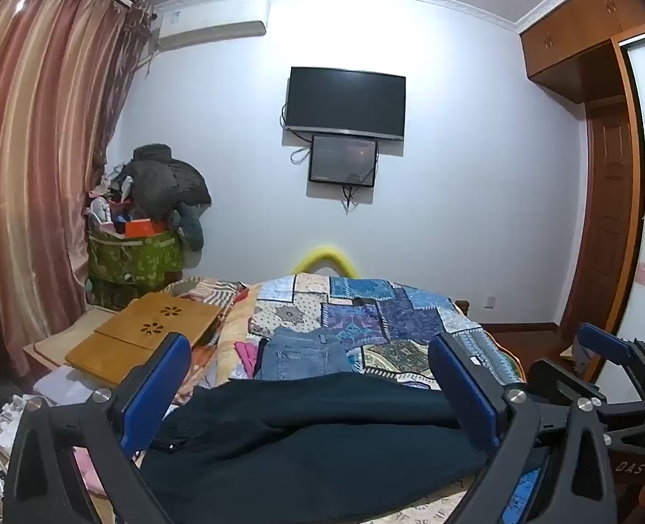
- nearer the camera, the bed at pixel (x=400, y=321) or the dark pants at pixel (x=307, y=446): the dark pants
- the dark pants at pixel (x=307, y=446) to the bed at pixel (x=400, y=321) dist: 0.65 m
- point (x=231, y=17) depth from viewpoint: 1.30 m
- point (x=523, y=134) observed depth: 1.55 m
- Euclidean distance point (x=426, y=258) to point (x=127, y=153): 2.32 m
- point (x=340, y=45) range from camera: 1.47 m
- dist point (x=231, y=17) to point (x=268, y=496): 2.24 m
